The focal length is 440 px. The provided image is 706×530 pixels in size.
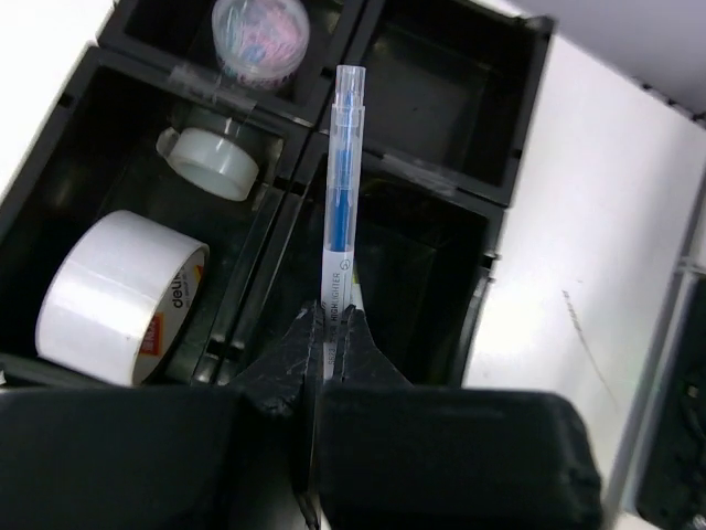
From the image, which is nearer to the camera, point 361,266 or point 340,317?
point 340,317

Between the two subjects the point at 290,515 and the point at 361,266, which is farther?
the point at 361,266

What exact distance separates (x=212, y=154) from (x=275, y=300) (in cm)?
10.0

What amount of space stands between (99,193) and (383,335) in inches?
7.91

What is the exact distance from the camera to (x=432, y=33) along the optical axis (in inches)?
13.42

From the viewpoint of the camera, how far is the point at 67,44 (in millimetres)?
293

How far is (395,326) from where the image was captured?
29.9cm

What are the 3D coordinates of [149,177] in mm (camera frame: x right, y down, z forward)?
(-135, -61, 285)

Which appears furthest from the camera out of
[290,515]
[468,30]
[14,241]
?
[468,30]

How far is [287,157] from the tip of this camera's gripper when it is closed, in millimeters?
112

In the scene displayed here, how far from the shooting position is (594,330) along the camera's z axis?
1.093 ft

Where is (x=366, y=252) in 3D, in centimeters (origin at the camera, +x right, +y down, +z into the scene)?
(1.0, -1.2, 30.4)

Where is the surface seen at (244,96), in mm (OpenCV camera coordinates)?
(-57, -91, 228)

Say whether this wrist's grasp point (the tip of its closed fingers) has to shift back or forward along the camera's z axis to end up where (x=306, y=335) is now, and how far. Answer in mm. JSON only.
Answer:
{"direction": "back", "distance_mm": 37}

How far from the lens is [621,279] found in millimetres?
347

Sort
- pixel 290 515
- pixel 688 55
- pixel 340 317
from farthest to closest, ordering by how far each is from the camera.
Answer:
pixel 688 55, pixel 340 317, pixel 290 515

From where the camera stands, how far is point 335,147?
0.127 metres

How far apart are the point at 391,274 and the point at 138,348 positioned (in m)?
0.168

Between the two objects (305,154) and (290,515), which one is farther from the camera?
(305,154)

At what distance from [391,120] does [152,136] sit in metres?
0.169

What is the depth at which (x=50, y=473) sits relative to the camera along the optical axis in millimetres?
30

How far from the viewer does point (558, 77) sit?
37.3 cm

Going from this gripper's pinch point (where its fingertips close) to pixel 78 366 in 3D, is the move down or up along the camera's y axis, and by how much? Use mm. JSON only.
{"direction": "down", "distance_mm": 30}

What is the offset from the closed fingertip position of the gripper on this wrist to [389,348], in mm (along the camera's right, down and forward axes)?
(31, 37, 146)

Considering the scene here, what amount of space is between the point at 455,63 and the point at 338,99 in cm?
27.1

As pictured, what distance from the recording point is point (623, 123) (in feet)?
1.240
